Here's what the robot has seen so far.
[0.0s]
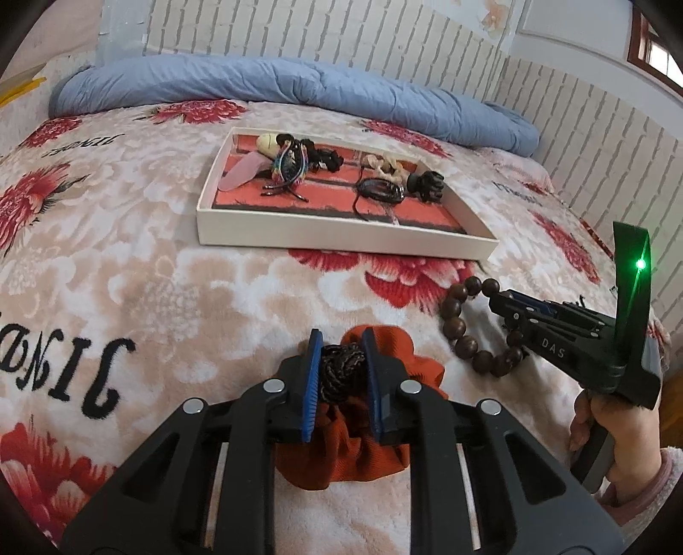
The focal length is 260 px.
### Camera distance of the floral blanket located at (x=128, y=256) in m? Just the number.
0.164

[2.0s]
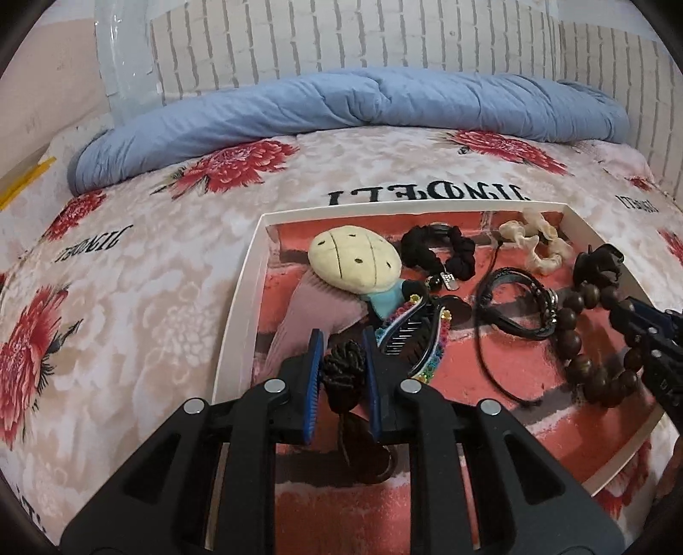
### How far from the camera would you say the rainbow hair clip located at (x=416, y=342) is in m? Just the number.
0.125

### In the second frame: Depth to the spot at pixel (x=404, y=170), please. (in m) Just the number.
0.338

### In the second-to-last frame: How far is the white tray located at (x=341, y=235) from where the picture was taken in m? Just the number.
0.222

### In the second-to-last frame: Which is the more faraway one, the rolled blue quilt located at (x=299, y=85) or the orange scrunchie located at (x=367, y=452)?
rolled blue quilt

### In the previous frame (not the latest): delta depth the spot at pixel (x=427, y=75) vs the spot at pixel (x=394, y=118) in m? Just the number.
0.257

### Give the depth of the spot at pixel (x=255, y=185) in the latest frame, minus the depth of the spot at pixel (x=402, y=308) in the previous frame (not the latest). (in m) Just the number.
0.135

